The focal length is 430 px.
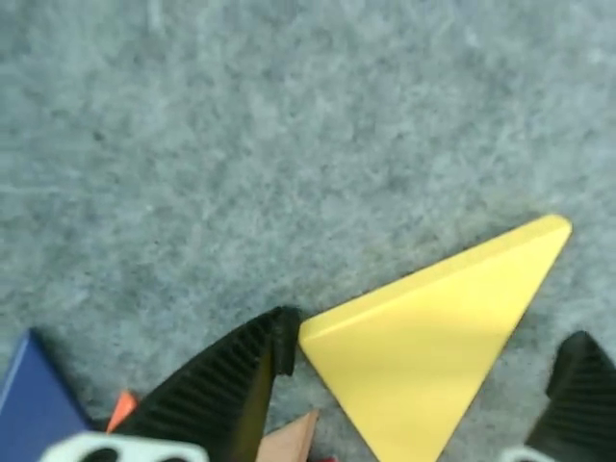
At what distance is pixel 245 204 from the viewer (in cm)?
10.3

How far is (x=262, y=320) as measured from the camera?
4.25 inches

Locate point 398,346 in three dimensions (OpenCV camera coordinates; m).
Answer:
(0.020, 0.028, 0.108)

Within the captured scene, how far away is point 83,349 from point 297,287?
0.212ft

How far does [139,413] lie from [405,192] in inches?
2.82

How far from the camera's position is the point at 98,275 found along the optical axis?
0.369 feet

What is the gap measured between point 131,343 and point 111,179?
0.155 ft

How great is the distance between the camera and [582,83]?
90mm

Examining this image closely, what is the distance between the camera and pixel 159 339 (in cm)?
12.0

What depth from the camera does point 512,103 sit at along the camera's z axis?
9.2 centimetres

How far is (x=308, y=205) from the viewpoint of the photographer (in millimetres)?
103

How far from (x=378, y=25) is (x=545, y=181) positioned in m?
0.05

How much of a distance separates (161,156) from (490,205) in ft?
0.25

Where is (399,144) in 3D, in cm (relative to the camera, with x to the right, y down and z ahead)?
(1.8, -1.9, 9.7)

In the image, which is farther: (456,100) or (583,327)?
(583,327)

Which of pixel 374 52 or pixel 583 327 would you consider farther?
pixel 583 327

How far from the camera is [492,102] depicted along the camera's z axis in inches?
3.64

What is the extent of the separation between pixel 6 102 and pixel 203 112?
4.4 centimetres

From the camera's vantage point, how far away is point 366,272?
4.33 inches

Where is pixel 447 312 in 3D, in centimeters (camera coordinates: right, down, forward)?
(3.0, 1.9, 10.2)
